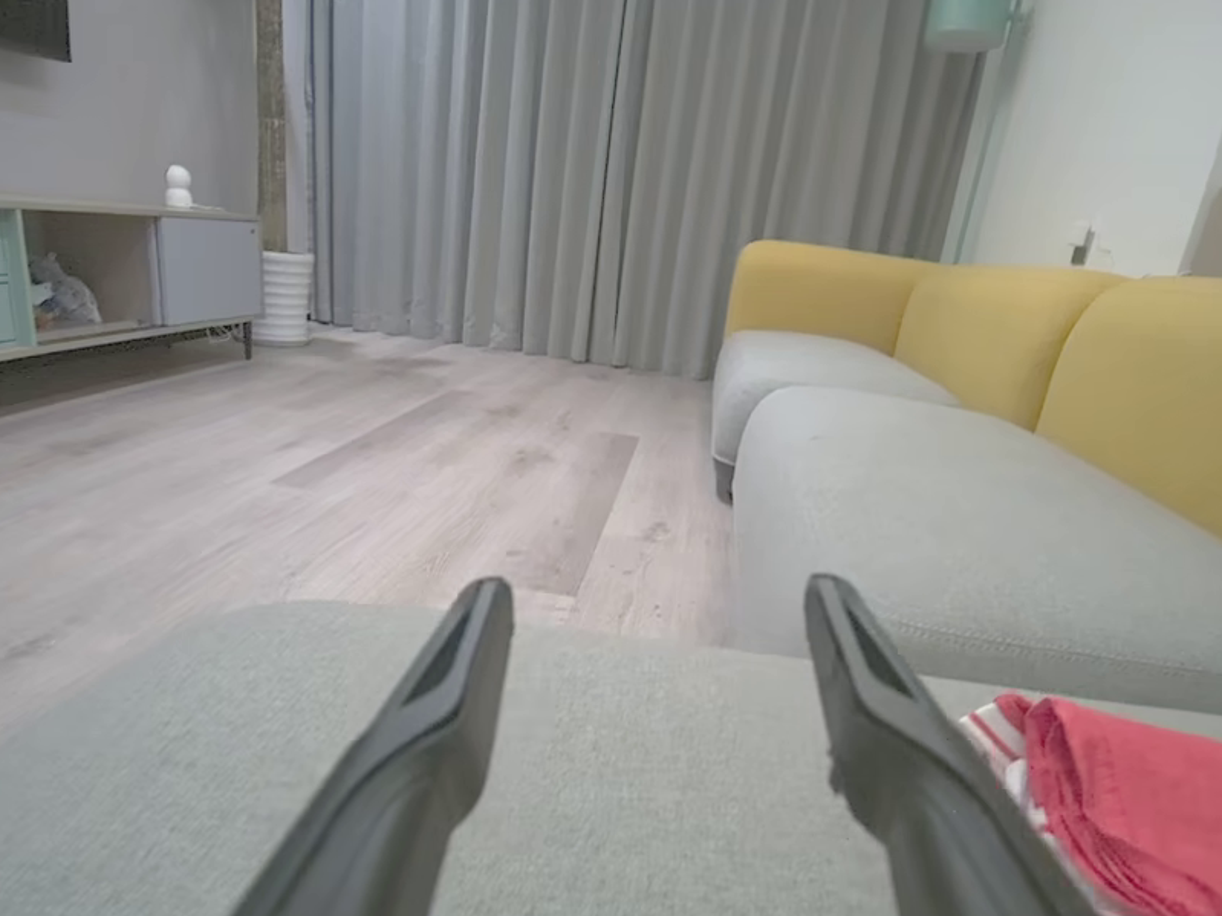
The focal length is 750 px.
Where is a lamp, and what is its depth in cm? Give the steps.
Location: (968, 16)
Edges: (929, 9), (1013, 15)
Size in pixels = sqrt((1013 - 929)^2 + (15 - 9)^2) = 84 px
True size ≈ 29.6 cm
Depth = focal length * true size / size in pixels = 750 * 29.6 / 84 = 264.3 cm
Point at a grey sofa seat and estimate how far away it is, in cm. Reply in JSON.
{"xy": [1043, 586], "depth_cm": 64.2}
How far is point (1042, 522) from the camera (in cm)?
77.4
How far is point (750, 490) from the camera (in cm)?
123.9
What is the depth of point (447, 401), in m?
2.486
